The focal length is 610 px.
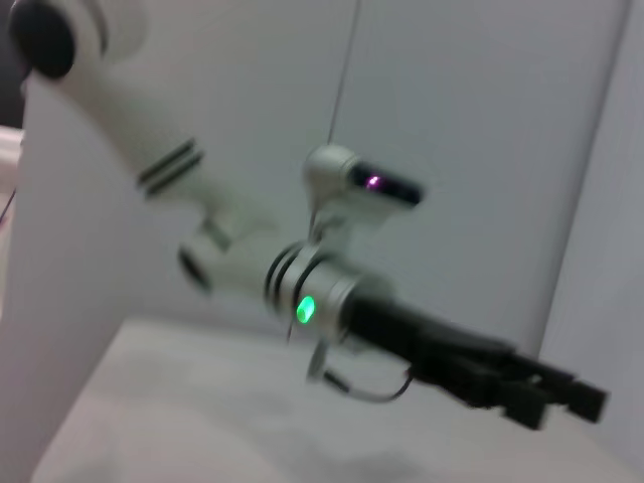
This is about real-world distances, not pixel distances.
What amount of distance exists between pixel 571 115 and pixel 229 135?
0.48 metres

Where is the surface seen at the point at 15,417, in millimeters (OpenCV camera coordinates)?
(-432, 239, 849)

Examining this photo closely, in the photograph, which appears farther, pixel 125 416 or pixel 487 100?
pixel 487 100

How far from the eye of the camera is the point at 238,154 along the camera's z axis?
0.82 meters

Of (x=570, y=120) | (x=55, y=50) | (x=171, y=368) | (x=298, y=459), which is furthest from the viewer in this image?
(x=570, y=120)

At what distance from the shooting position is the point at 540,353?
0.93 m

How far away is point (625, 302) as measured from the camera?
77.9cm

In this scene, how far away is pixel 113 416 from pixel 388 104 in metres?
0.52

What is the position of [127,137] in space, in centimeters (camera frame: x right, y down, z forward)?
(-16.9, -9.0, 51.6)

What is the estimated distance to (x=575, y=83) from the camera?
856 mm

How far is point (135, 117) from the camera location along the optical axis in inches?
20.24

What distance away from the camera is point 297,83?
31.72 inches

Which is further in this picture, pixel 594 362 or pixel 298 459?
pixel 594 362

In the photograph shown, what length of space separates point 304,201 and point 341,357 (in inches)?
9.07

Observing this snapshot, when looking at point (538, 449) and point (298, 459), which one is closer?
point (298, 459)

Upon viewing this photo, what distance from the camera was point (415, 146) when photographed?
2.771 ft

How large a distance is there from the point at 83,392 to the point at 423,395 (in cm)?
41.9

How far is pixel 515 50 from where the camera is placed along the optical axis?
32.84 inches

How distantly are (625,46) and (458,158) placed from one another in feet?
0.87

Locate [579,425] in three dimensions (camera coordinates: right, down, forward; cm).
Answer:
(34.1, 24.6, 83.8)

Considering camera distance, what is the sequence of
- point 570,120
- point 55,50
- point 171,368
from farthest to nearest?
1. point 570,120
2. point 171,368
3. point 55,50

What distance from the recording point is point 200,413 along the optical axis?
61.4 cm

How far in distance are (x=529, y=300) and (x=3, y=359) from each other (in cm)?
74.8
